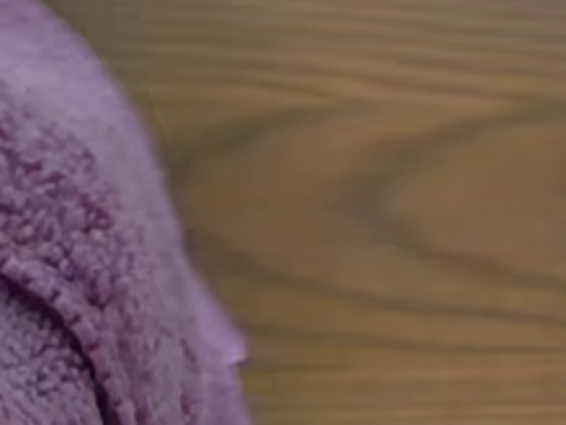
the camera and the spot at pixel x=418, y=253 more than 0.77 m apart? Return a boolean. false
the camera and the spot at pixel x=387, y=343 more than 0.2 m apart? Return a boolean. true
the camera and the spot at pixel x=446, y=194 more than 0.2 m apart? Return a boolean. true
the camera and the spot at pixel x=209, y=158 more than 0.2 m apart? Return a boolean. true
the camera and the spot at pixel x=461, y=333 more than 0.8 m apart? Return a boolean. false
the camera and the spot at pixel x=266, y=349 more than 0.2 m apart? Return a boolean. true
